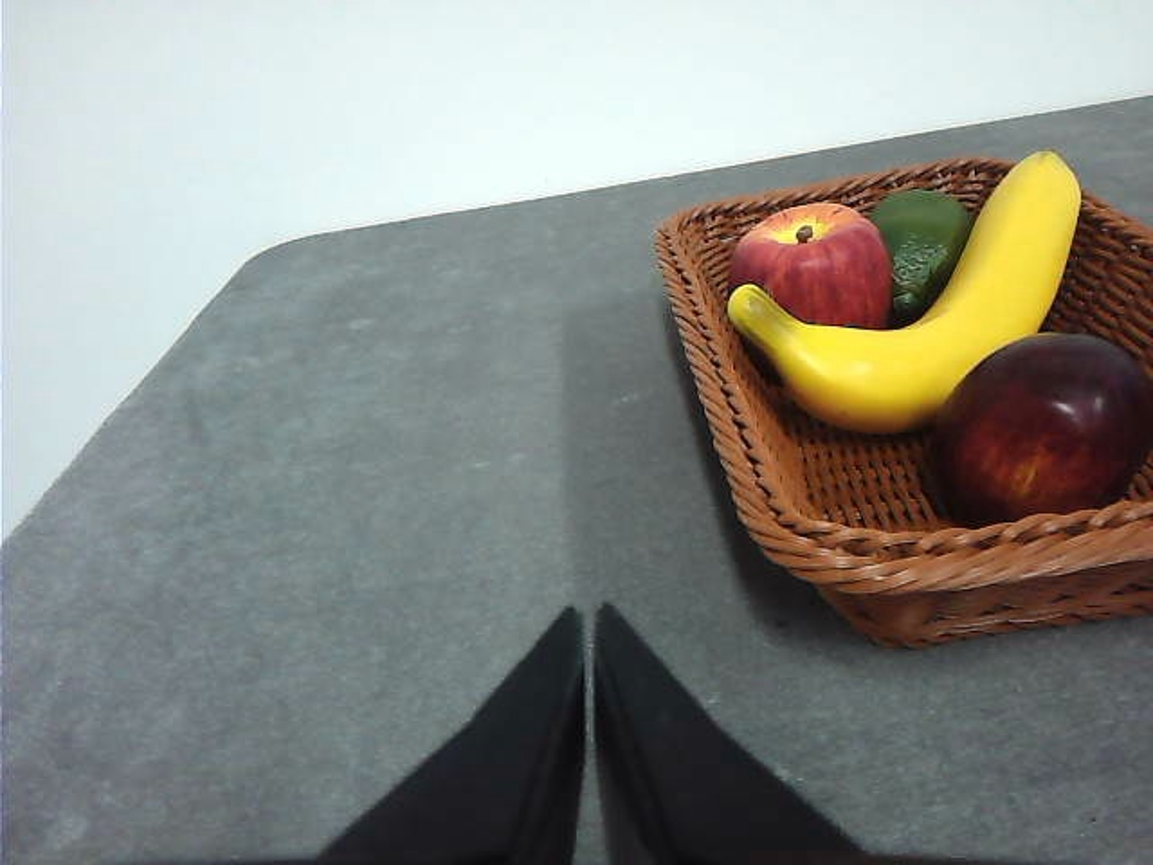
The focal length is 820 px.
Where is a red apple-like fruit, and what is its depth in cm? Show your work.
Pixel: (818, 256)
Edge pixels: (734, 255), (890, 268)
Span in the image = √((890 − 734)² + (268 − 255)²) = 157 px
True span ≈ 6.4 cm
Distance = focal length × true span / span in the image = 820 × 6.4 / 157 = 33.4 cm
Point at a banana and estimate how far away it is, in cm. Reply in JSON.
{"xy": [858, 379], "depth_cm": 29.8}
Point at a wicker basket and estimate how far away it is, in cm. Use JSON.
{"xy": [835, 505], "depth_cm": 29.9}
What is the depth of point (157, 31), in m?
0.62
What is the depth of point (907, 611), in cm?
23.2
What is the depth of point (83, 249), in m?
0.70
